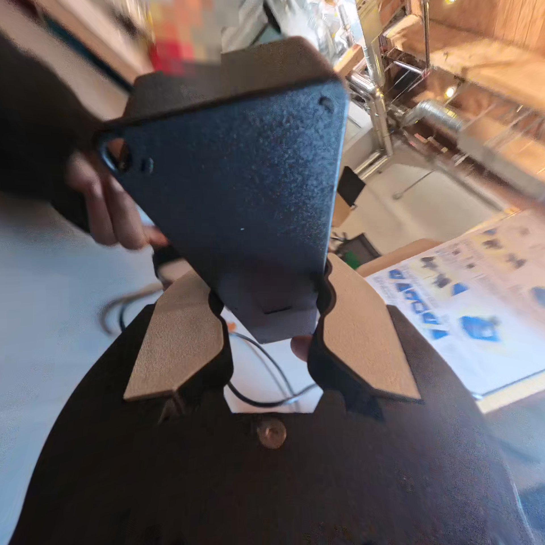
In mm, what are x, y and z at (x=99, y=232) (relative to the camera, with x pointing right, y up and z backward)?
(-133, 31, -177)

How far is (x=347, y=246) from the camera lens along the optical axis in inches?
126.26

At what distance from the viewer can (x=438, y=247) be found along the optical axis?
1.766 feet

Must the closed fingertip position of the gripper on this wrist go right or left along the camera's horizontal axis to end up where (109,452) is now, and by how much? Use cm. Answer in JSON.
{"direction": "left", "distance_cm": 3.5}

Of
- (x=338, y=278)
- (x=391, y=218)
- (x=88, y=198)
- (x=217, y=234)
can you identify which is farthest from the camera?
(x=391, y=218)

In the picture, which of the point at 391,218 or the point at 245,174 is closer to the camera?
the point at 245,174

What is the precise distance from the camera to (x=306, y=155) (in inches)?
2.01

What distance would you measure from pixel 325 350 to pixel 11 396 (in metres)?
0.191

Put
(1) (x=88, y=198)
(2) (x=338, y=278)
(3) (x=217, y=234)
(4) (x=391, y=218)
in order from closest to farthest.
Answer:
(3) (x=217, y=234)
(2) (x=338, y=278)
(1) (x=88, y=198)
(4) (x=391, y=218)

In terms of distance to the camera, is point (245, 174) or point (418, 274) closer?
point (245, 174)

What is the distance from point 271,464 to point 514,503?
0.153ft

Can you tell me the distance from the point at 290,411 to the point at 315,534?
331 millimetres

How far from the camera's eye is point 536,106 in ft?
7.712

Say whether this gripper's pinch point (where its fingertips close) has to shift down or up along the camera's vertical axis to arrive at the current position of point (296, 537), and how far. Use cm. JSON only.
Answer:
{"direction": "down", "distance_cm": 5.1}

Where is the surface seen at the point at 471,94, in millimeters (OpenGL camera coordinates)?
(2973, 2651, -3414)

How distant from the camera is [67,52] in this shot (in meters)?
0.439

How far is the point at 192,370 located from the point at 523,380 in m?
0.579

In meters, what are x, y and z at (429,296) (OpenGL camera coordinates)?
(0.337, -0.051, -0.492)

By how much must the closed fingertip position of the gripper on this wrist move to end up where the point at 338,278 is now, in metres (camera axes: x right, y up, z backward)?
(0.031, -0.011, 0.039)

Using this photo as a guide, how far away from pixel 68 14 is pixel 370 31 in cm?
431.1

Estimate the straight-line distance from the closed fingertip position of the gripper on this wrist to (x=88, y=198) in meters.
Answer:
0.143

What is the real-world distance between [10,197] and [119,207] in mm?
125

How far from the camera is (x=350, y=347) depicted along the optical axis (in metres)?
0.073

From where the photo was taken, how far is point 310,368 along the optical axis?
8.0cm

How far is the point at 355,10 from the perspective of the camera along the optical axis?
2.917 m

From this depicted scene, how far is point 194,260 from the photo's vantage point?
7.5 cm
